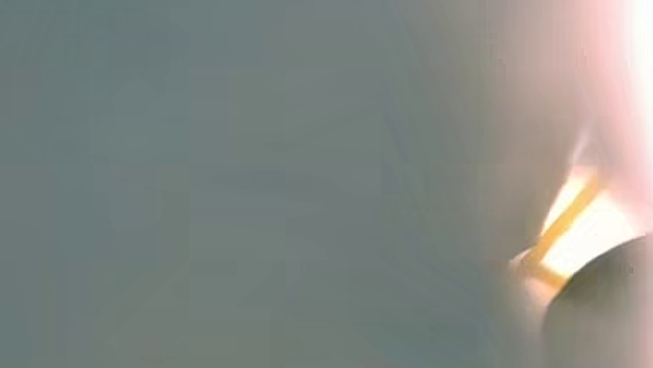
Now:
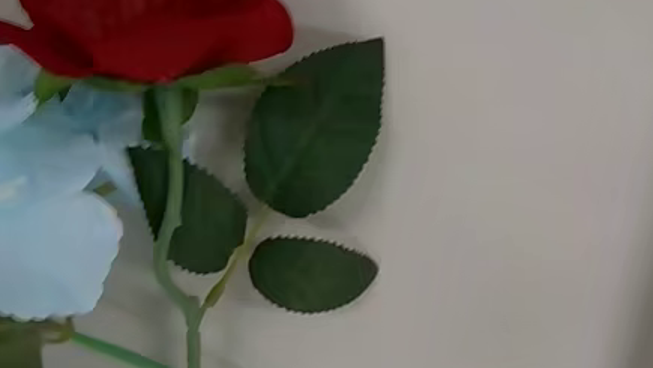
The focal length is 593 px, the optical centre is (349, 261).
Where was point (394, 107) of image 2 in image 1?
out of view
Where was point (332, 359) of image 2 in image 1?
out of view
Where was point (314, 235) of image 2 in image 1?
out of view
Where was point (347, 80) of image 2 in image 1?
out of view
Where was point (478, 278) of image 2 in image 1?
out of view
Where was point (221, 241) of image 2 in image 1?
out of view
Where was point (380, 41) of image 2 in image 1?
out of view
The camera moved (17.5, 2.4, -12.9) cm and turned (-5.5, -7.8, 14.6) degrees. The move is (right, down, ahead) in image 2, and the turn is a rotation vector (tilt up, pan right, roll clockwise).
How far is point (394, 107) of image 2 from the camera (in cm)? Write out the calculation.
In image 1: out of view, so can't triangulate
Estimated depth ≈ 22.3 cm
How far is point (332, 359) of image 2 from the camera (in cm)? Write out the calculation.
In image 1: out of view, so can't triangulate
Estimated depth ≈ 26.0 cm
